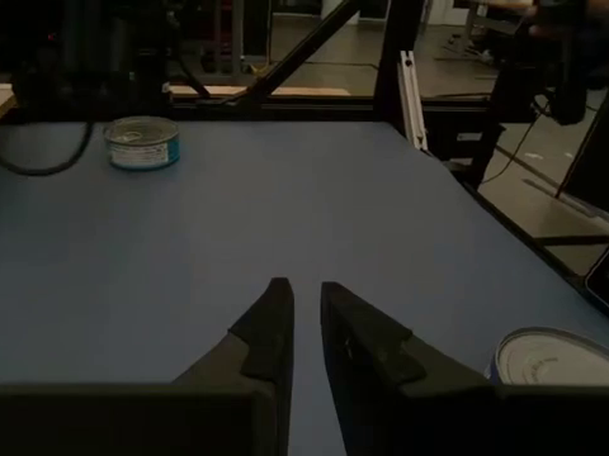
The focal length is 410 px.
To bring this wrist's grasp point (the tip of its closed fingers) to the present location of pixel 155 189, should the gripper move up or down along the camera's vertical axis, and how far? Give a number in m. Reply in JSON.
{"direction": "up", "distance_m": 0.060}

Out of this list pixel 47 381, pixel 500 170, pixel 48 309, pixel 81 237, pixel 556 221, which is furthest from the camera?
pixel 500 170

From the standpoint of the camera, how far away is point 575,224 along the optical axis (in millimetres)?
2246

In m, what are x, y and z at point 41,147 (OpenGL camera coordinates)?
(-0.312, 0.096, -0.463)

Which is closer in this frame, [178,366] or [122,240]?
[178,366]

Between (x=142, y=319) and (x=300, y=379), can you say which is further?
(x=142, y=319)

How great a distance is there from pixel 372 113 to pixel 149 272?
1.540ft

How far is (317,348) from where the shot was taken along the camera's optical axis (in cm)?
26.8

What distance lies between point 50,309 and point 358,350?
0.868ft

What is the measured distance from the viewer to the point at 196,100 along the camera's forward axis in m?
0.605

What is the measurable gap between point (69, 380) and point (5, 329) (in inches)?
2.51

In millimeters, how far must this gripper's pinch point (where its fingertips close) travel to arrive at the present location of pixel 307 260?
235

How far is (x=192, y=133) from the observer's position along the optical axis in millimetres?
541

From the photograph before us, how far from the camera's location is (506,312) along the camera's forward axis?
321 millimetres

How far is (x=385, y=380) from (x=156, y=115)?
587 mm

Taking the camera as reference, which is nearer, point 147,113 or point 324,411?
point 324,411

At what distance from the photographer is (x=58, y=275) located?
293 mm

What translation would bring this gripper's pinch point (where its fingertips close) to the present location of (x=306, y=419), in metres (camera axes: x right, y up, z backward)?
(-0.001, -0.086, -0.116)

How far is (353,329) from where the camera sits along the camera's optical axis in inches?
3.09

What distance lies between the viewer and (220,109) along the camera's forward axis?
594 mm

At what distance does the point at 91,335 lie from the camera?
0.828ft

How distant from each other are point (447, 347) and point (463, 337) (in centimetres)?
1.8

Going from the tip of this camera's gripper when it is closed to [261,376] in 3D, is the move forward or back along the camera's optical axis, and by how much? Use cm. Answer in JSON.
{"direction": "back", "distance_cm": 5.1}

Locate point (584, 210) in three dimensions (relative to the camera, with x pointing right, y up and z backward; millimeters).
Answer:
(1529, 93, -2356)

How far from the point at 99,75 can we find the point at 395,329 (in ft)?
0.984

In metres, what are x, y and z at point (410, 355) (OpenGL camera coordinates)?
(0.017, -0.021, -0.069)

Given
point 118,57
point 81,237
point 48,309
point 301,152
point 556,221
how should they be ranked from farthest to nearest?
1. point 556,221
2. point 301,152
3. point 81,237
4. point 118,57
5. point 48,309
